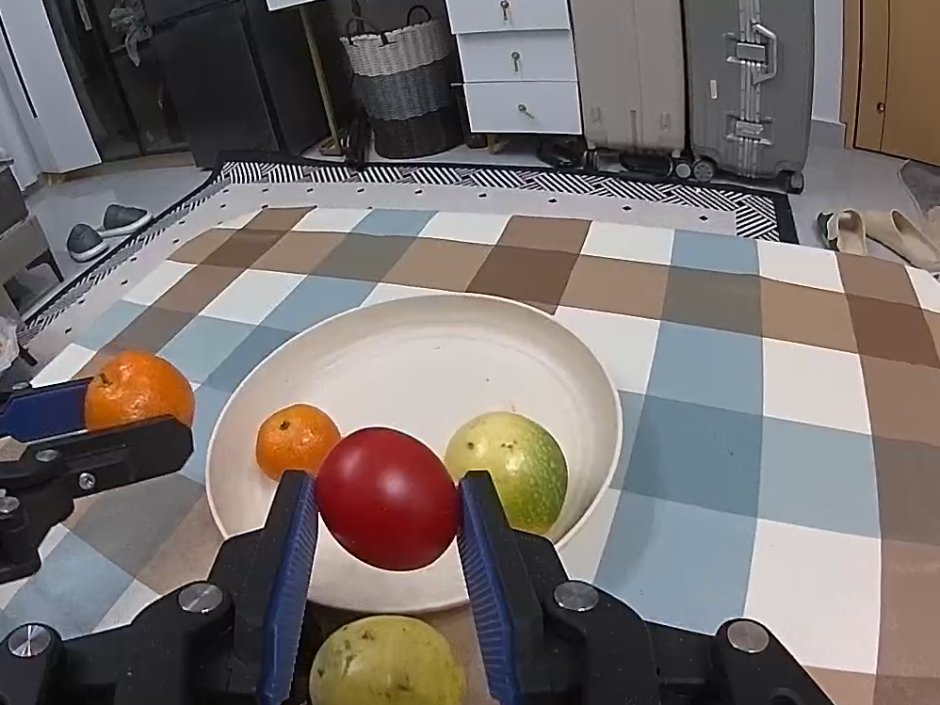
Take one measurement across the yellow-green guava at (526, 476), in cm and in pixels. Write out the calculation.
Actual size ~ 5.0 cm
Opposite edges: (465, 423), (563, 507)
Size in the image = sqrt((563 - 465)**2 + (507 - 423)**2) = 129 px
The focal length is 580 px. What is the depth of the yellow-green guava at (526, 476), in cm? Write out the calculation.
Distance from the camera = focal length * actual size / size in the image = 580 * 5.0 / 129 = 22.5 cm
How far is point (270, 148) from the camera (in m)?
2.100
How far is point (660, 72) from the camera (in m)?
1.294
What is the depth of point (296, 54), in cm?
192.4
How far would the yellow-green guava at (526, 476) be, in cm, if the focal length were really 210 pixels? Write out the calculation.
Distance from the camera = focal length * actual size / size in the image = 210 * 5.0 / 129 = 8.1 cm
